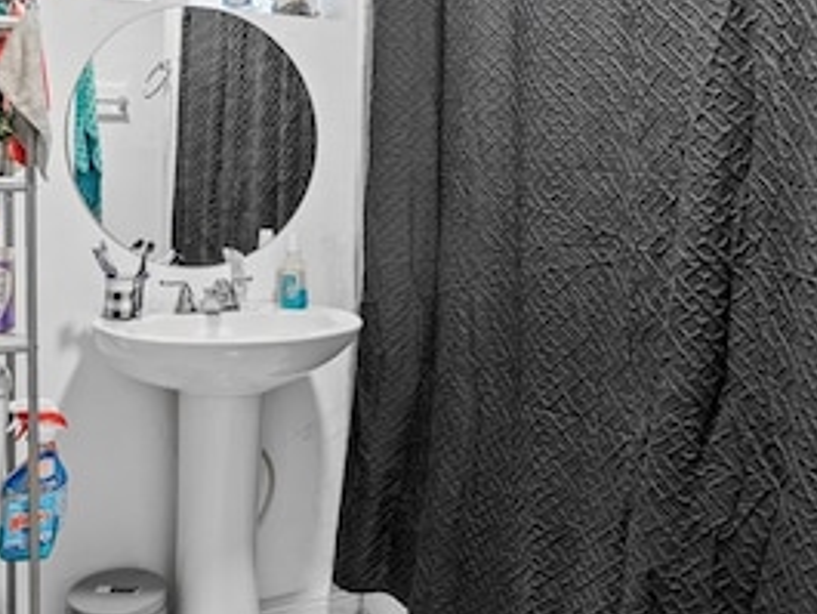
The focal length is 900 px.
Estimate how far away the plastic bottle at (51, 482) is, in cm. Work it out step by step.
Endpoints: (51, 408), (49, 556)
Actual size ≈ 30.0 cm
Apparent size = √((51 - 49)² + (556 - 408)²) = 148 px
Distance from the camera = focal length · actual size / apparent size = 900 · 30.0 / 148 = 182.4 cm
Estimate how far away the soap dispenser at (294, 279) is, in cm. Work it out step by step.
Endpoints: (294, 240), (294, 310)
Actual size ≈ 17.5 cm
Apparent size = 310 - 240 = 70 px
Distance from the camera = focal length · actual size / apparent size = 900 · 17.5 / 70 = 225.0 cm
